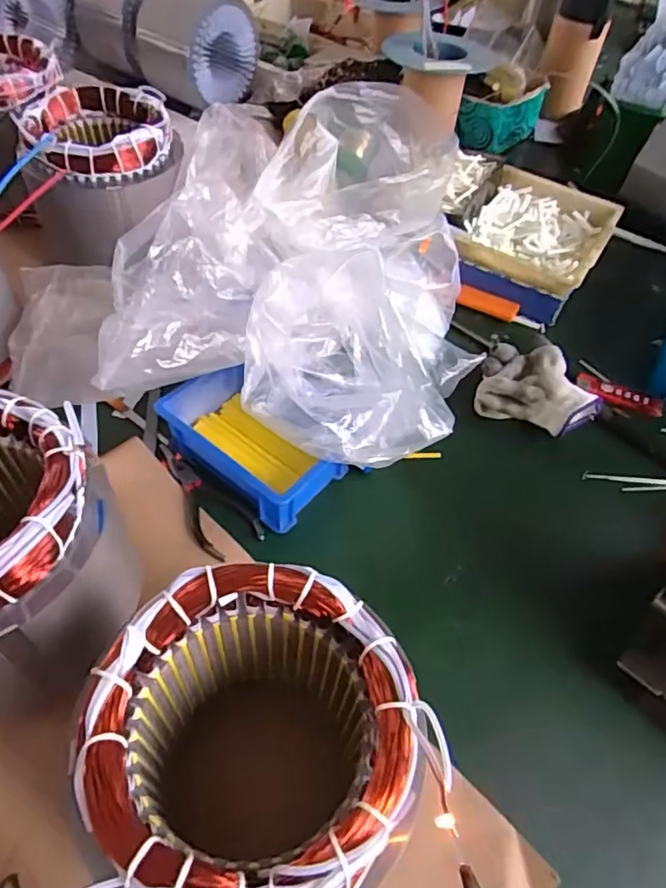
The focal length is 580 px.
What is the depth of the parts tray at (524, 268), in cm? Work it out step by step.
Edge pixels: (453, 232), (582, 283)
Real size ≈ 16.0 cm
Size in the image = √((582 - 453)² + (283 - 232)²) = 139 px
Depth = focal length · real size / size in the image = 580 · 16.0 / 139 = 66.8 cm
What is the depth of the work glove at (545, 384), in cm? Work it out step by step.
Edge pixels: (473, 402), (601, 402)
Real size ≈ 12.4 cm
Size in the image = 601 - 473 = 128 px
Depth = focal length · real size / size in the image = 580 · 12.4 / 128 = 56.2 cm
